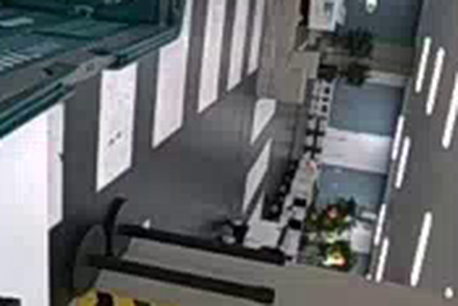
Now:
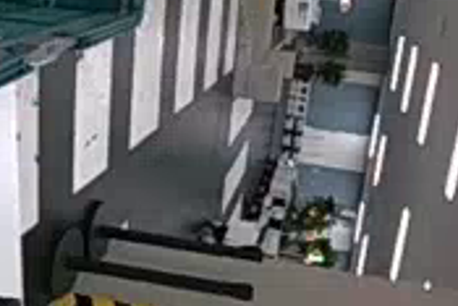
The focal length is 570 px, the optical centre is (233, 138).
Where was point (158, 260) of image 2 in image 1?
[179, 259]
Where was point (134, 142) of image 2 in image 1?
[158, 140]
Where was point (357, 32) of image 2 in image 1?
[381, 33]
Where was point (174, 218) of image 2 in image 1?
[195, 216]
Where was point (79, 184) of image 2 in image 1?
[103, 181]
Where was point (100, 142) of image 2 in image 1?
[124, 140]
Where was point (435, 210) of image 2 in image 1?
out of view
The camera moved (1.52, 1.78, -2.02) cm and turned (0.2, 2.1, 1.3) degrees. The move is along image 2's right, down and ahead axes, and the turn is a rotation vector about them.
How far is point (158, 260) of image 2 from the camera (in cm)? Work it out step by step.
Match in image 1: (179, 259)
Lens distortion: small
Corrected for the turn = (179, 259) rotated by (-0.2, -2.1, -1.3) degrees = (161, 263)
Parallax in x = 161 − 158 = 3 px, too small to triangulate
Depth by eye ≈ 318.9 cm
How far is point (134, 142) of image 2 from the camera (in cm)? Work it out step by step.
Match in image 1: (158, 140)
Lens distortion: small
Corrected for the turn = (158, 140) rotated by (-0.2, -2.1, -1.3) degrees = (137, 144)
Parallax in x = 137 − 134 = 3 px, too small to triangulate
Depth by eye ≈ 338.8 cm
